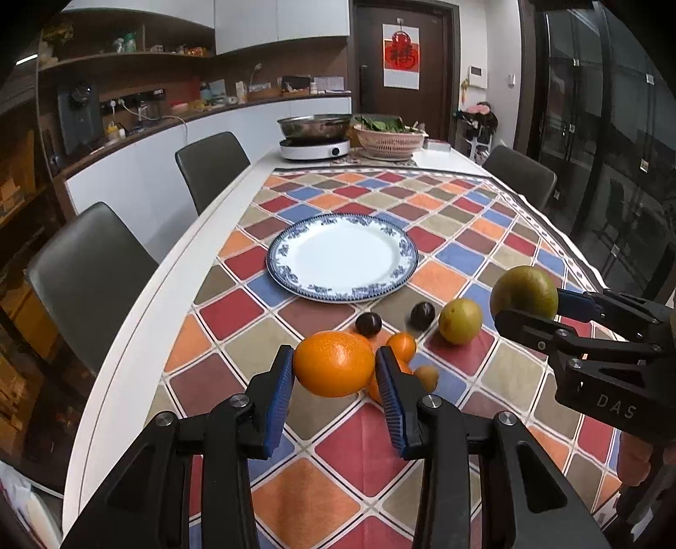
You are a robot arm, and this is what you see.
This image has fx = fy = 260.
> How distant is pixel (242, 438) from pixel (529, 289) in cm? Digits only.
16.1
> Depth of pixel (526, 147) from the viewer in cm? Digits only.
132.4
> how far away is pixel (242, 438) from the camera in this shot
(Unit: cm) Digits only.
6.4
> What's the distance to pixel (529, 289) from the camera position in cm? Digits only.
12.4
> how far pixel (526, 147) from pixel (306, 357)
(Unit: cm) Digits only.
216.1
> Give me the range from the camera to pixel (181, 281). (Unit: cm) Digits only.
35.4
